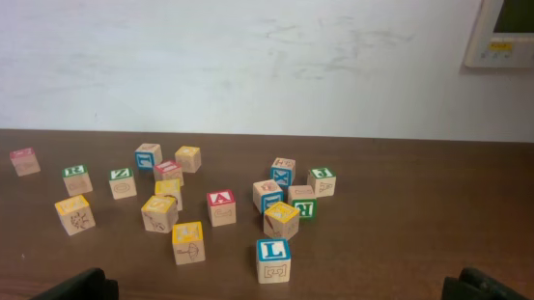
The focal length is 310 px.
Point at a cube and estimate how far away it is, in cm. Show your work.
Location: (271, 249)
Edges: (273, 239), (274, 283)
Span in pixels = √((274 − 273)² + (283 − 239)²) = 44 px
Real span ≈ 4.2 cm
Distance = focal length × real span ÷ span in pixels = 310 × 4.2 ÷ 44 = 29.6 cm
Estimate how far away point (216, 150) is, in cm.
56.7
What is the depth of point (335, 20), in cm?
52.1
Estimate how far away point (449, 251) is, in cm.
34.8
